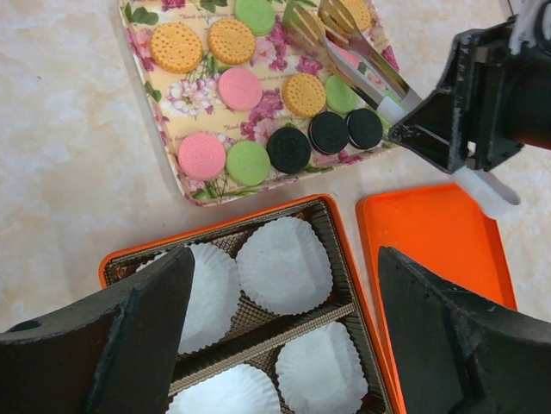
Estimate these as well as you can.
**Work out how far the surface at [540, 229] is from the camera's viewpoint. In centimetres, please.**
around 52.5 cm

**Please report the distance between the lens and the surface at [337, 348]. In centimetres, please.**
around 36.5 cm

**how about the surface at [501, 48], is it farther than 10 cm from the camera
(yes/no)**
yes

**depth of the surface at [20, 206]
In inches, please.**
around 11.6 in

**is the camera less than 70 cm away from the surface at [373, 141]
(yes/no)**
yes

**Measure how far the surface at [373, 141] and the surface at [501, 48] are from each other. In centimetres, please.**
around 19.0 cm

